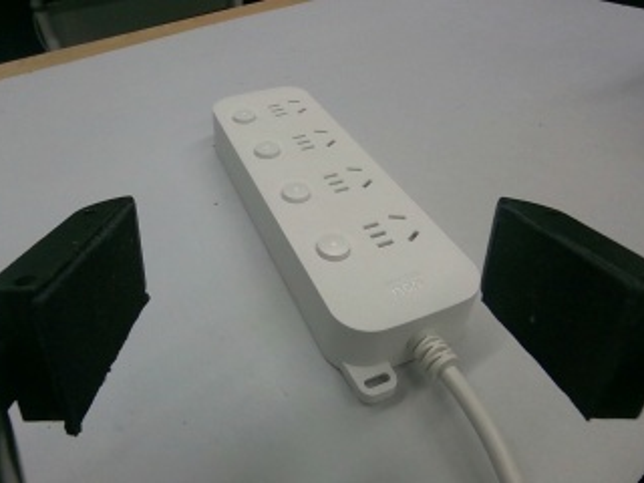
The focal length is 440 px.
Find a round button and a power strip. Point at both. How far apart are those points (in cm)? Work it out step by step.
Round button: at (333, 246), depth ≈ 19.1 cm
Power strip: at (379, 276), depth ≈ 18.1 cm
Difference in the image plane ≈ 2.2 cm
Depth difference = 19.1 - 18.1 = 1.0 cm
Distance = sqrt(difference in the image plane^2 + depth difference^2) = sqrt(2.2^2 + 1.0^2) = 2.4 cm
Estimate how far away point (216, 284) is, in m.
0.220
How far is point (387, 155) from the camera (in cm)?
29.8
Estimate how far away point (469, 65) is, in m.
0.399
